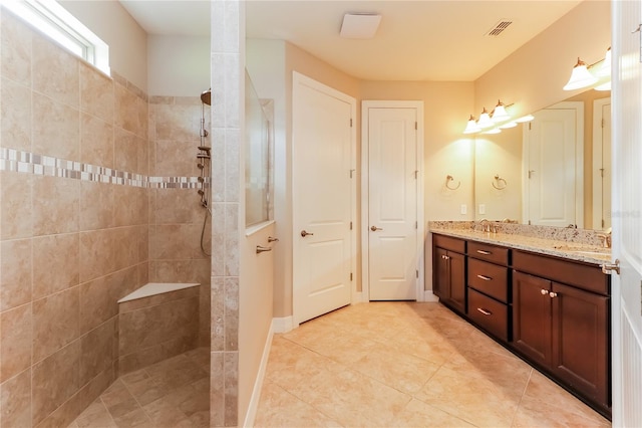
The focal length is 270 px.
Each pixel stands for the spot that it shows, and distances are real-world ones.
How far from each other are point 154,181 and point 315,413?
214cm

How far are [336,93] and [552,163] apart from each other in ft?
7.01

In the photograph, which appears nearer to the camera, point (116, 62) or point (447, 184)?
point (116, 62)

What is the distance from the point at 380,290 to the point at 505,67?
2790mm

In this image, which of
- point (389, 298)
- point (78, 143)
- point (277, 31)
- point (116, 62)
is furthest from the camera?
point (389, 298)

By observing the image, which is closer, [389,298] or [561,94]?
[561,94]

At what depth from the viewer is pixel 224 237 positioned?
46.8 inches

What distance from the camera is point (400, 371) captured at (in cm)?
189

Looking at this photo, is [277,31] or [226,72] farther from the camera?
[277,31]

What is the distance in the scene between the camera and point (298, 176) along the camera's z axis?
2.66 meters

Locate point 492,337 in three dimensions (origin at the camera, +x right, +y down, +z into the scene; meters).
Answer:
(1.48, 1.07, 2.36)

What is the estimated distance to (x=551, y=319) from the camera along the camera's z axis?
5.72 feet

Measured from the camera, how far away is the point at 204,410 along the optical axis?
1551mm

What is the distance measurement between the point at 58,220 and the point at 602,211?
342 cm

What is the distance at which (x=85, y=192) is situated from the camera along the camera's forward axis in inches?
65.9

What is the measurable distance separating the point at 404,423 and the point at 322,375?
0.60m

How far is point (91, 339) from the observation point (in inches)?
65.8

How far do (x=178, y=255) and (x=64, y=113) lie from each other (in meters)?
1.27

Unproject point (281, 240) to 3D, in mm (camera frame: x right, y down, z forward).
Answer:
(-375, 251, 2568)

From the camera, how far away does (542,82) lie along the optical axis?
2436 millimetres

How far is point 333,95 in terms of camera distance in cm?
301

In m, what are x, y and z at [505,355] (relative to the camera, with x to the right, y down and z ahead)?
(1.42, 1.09, 2.10)

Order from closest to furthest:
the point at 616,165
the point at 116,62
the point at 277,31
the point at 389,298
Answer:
the point at 616,165, the point at 116,62, the point at 277,31, the point at 389,298
